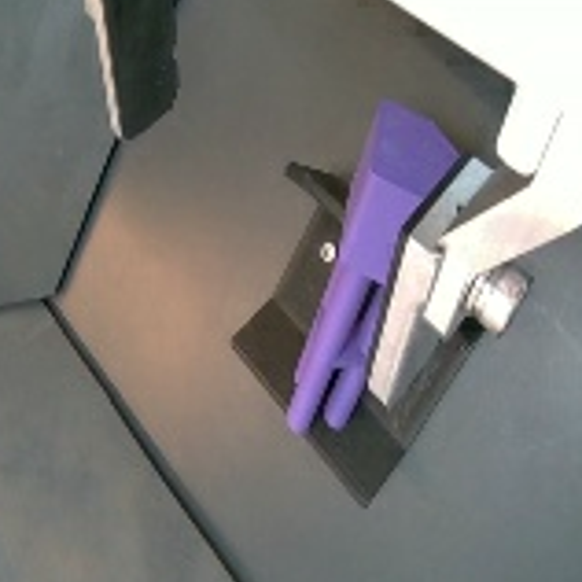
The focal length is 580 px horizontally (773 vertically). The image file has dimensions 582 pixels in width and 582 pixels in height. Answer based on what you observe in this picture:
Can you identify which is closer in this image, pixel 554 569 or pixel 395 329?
pixel 395 329

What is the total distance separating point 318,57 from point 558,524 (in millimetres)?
263

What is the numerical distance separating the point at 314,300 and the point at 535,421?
0.474 feet

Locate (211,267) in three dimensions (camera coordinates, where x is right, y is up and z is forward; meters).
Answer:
(-0.061, 0.013, 0.436)

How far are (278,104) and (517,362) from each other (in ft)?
0.657

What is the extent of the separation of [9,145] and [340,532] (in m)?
0.342

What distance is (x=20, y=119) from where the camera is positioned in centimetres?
44.1

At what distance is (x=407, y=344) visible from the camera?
122 mm

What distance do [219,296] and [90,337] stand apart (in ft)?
0.449

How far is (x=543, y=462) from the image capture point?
34.6 centimetres

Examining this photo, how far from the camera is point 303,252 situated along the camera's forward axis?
39.6 centimetres

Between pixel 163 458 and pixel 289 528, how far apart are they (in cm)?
11.6

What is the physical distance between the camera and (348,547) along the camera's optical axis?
0.397 m

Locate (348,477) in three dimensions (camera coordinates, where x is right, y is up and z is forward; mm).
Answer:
(35, -87, 357)

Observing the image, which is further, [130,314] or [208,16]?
[130,314]

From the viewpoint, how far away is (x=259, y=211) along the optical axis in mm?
418

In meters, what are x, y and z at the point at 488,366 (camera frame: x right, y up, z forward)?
(0.117, -0.034, 0.357)

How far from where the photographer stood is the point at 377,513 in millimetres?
388

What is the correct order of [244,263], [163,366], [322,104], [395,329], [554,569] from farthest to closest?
1. [163,366]
2. [244,263]
3. [322,104]
4. [554,569]
5. [395,329]

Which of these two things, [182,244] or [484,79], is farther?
[182,244]

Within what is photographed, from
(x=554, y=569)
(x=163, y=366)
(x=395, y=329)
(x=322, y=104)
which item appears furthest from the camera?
(x=163, y=366)

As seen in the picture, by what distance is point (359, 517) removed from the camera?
39.3cm

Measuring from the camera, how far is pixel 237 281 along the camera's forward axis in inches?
16.80
